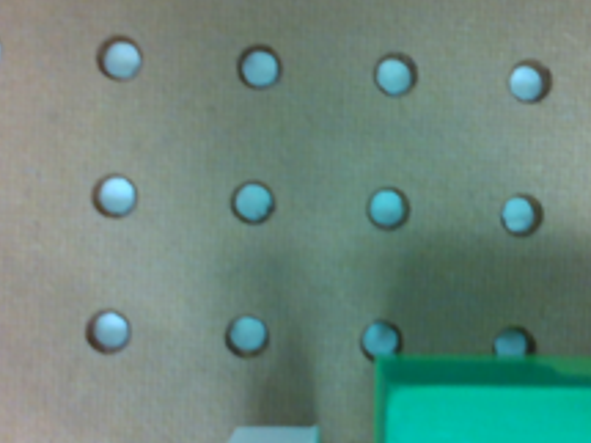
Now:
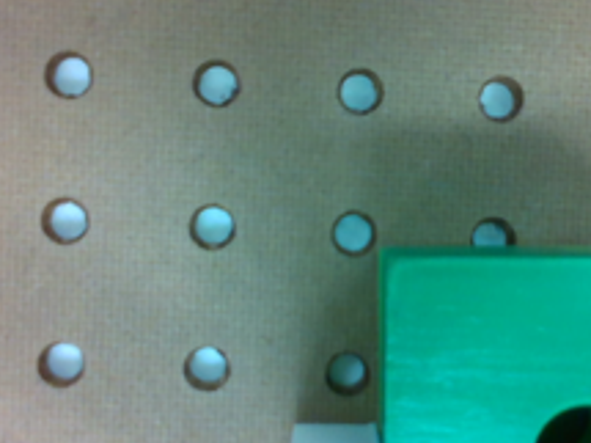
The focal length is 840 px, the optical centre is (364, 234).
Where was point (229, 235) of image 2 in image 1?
[262, 343]
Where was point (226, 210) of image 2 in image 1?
[260, 320]
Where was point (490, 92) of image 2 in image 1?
[512, 207]
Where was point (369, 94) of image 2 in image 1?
[397, 210]
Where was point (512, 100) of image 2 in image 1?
[532, 215]
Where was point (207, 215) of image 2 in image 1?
[242, 325]
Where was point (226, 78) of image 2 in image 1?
[262, 196]
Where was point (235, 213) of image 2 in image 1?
[268, 323]
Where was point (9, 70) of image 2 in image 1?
[60, 191]
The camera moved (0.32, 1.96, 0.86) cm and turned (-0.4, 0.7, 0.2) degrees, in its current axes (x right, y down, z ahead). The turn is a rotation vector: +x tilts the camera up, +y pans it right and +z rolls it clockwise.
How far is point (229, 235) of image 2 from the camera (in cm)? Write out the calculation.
Match in image 1: (262, 343)
Lens distortion: small
With the camera's turn undone = (262, 343) rotated by (0.4, -0.7, -0.2) degrees = (252, 338)
Parallax in y = 338 - 235 = 103 px
Pixels from centre = 338 - 234 = 104 px
Depth = (focal length * move down - pixels from centre * move ahead) / parallax = (840 * 1.96 - 104 * 0.86) / 103 = (1646.4 - 89.44) / 103 = 1556.96 / 103 = 15.1 cm
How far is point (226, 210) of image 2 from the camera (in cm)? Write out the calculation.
Match in image 1: (260, 320)
Lens distortion: small
With the camera's turn undone = (260, 320) rotated by (0.4, -0.7, -0.2) degrees = (250, 315)
Parallax in y = 315 - 210 = 105 px
Pixels from centre = 315 - 234 = 81 px
Depth = (focal length * move down - pixels from centre * move ahead) / parallax = (840 * 1.96 - 81 * 0.86) / 105 = (1646.4 - 69.66) / 105 = 1576.74 / 105 = 15.0 cm
